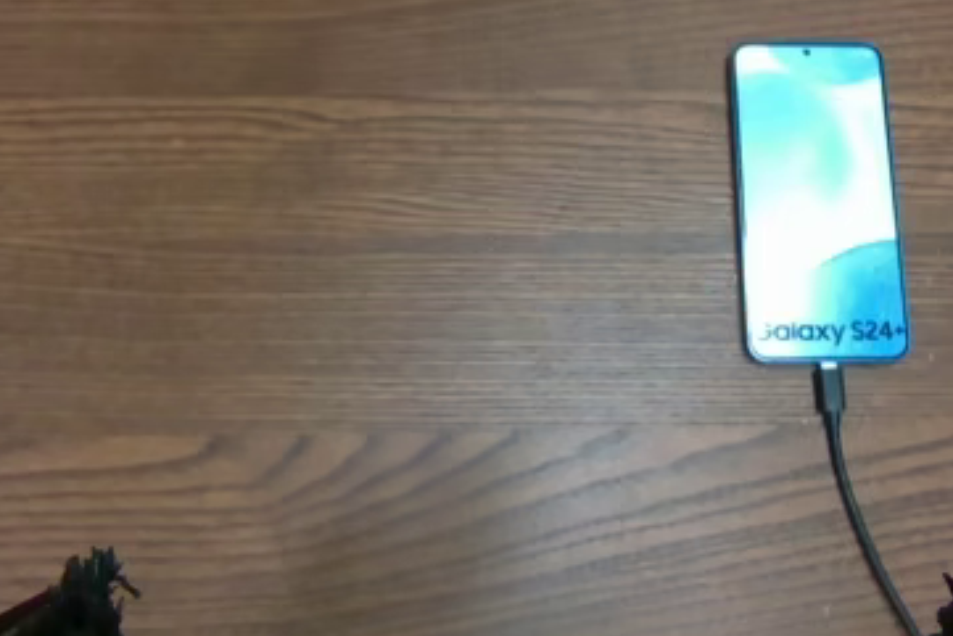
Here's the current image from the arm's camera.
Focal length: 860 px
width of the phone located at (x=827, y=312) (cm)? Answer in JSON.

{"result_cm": 7.5}

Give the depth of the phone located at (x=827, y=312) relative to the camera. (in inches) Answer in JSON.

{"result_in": 15.5}

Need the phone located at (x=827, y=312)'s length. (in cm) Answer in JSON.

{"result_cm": 15.7}

